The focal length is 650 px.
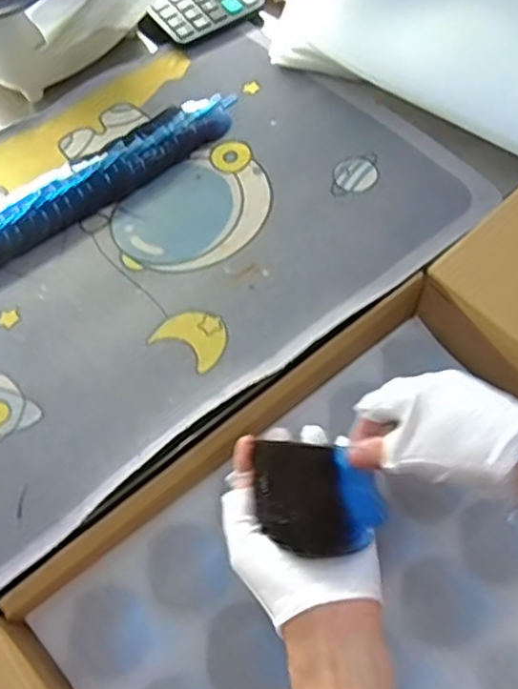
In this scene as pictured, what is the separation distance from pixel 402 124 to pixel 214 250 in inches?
8.53

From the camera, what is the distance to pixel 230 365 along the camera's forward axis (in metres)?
0.508

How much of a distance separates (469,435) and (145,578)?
0.265 meters

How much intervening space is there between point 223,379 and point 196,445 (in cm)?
5.5

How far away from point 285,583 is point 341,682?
0.188 ft

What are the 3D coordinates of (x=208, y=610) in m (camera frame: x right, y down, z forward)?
(-0.037, 0.196, 0.474)

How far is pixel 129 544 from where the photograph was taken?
1.635 feet

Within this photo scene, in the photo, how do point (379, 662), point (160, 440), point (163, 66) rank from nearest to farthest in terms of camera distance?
point (379, 662)
point (160, 440)
point (163, 66)

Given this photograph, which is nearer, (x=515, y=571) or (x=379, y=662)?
(x=379, y=662)

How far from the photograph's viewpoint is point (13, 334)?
1.733 feet

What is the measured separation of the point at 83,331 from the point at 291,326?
0.551 ft

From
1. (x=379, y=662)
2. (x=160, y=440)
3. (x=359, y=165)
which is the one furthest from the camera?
(x=359, y=165)

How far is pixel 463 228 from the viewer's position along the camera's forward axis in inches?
22.39

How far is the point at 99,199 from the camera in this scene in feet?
1.939

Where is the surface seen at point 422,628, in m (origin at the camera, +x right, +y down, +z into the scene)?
(0.117, 0.203, 0.467)

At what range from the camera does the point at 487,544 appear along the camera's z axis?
0.497 metres

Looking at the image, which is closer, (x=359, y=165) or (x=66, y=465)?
(x=66, y=465)

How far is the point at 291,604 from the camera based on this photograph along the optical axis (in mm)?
360

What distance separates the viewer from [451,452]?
0.374m

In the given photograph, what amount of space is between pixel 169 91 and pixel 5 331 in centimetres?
30.6

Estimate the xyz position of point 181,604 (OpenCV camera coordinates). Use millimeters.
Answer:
(-57, 192, 475)

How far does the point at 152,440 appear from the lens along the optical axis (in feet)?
1.550

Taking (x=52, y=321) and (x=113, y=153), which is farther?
(x=113, y=153)
